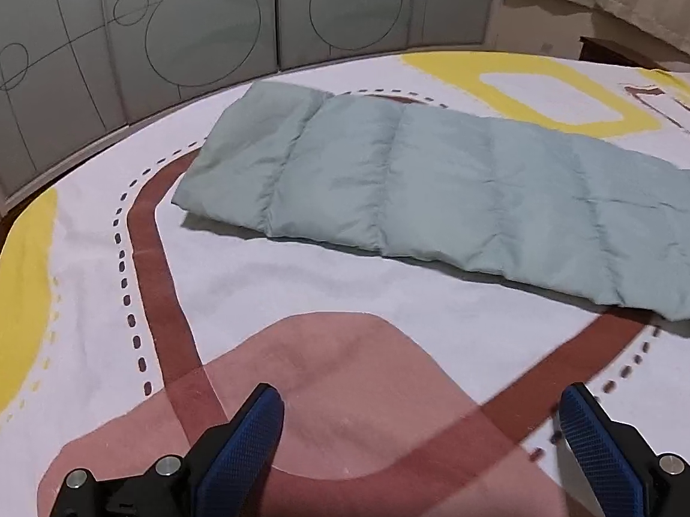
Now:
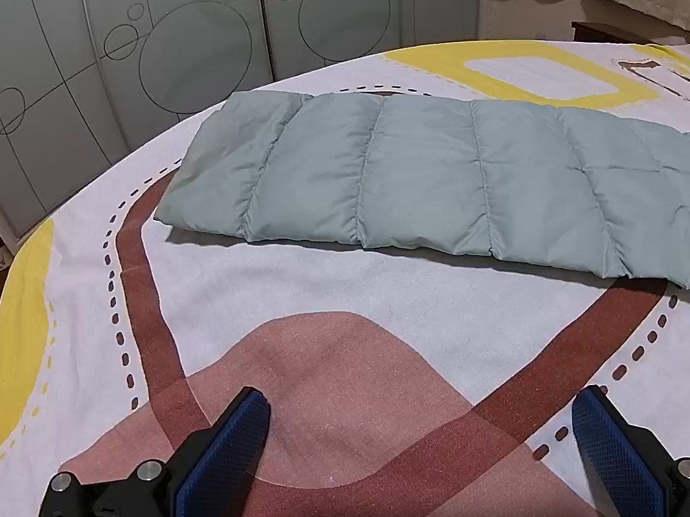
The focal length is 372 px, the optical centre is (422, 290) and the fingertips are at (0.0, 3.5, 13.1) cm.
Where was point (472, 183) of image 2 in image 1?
[486, 203]
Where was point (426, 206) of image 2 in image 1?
[442, 221]
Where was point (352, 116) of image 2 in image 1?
[374, 122]
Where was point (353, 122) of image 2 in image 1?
[376, 129]
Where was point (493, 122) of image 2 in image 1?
[507, 144]
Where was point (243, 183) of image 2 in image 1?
[265, 177]
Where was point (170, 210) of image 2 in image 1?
[189, 197]
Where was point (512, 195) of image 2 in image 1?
[522, 219]
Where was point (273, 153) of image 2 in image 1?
[295, 150]
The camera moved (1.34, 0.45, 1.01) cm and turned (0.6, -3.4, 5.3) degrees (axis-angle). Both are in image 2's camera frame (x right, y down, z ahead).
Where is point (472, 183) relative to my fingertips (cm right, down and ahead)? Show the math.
Same point in image 1: (486, 203)
Lens distortion: small
With the camera's turn undone = (486, 203) rotated by (-0.6, 3.4, -5.3) degrees = (501, 200)
Disparity in x = 501 − 472 = 29 px
Pixels from centre = 501 − 422 = 79 px
Depth = (focal length × move right − pixels from centre × move ahead) ÷ disparity = (372 × 1.34 − 79 × 1.01) ÷ 29 = (498.48 − 79.79) ÷ 29 = 418.69 ÷ 29 = 14.4 cm
Right of the camera ≈ 2.0 cm
Down from the camera ≈ -4.3 cm
Offset = (right, down, depth) − fingertips = (2.0, -4.3, 14.4) − (0.0, 3.5, 13.1) = (2.0, -7.8, 1.3) cm
Would closing now pinch that exact spot? no
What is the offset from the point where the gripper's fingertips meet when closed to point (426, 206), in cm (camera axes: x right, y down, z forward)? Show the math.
Same point in image 1: (442, 221)
Lens distortion: small
With the camera's turn undone = (442, 221) rotated by (-0.6, 3.4, -5.3) degrees = (458, 222)
Disparity in x = 458 − 426 = 32 px
Pixels from centre = 458 − 422 = 36 px
Depth = (focal length × move right − pixels from centre × move ahead) ÷ disparity = (372 × 1.34 − 36 × 1.01) ÷ 32 = (498.48 − 36.36) ÷ 32 = 462.12 ÷ 32 = 14.4 cm
Right of the camera = (x − centre x) × depth ÷ focal length = (426 − 422) × 14.4 ÷ 372 = 0.2 cm
Down from the camera = (y − centre y) × depth ÷ focal length = (206 − 290) × 14.4 ÷ 372 = -3.3 cm
Offset = (right, down, depth) − fingertips = (0.2, -3.3, 14.4) − (0.0, 3.5, 13.1) = (0.2, -6.8, 1.3) cm
Would closing now pinch that exact spot? no
